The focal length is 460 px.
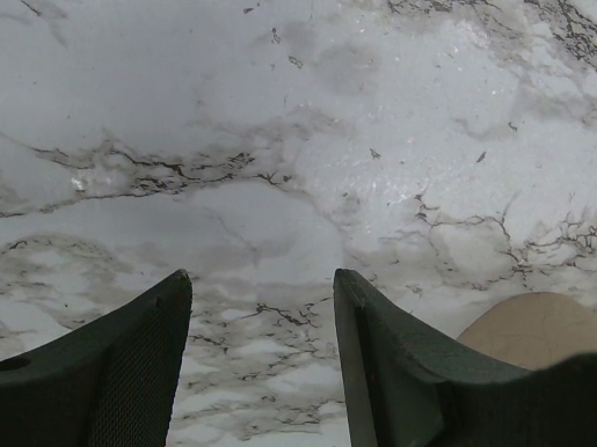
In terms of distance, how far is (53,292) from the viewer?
0.617ft

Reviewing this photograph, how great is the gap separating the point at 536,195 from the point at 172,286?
0.195 meters

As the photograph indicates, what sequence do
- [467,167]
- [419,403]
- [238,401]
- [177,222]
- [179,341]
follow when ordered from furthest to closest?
[238,401] → [467,167] → [177,222] → [179,341] → [419,403]

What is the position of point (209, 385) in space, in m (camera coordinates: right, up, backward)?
(-0.046, -0.083, -0.230)

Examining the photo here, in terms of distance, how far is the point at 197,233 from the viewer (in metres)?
0.195

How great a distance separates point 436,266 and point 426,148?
65mm

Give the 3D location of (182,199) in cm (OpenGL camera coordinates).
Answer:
(-4.8, 1.0, -18.7)

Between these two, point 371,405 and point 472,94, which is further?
point 472,94

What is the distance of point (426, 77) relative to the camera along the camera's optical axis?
0.636ft

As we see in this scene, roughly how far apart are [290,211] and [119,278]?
80 mm

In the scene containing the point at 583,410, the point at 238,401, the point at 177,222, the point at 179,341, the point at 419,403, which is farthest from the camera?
the point at 238,401

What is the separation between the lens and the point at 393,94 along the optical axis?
19.3cm

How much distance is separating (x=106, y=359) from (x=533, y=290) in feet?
0.825

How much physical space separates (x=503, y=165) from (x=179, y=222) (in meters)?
0.156

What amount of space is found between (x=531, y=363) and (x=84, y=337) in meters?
0.214

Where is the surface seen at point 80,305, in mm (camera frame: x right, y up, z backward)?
(-95, -36, -194)

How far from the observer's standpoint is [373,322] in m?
0.099

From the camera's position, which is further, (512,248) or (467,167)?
(512,248)

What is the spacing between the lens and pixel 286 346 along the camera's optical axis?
0.233 meters

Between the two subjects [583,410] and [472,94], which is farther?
[472,94]

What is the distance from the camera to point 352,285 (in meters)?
0.126

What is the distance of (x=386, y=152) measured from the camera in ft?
0.667

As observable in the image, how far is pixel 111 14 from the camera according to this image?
0.154m
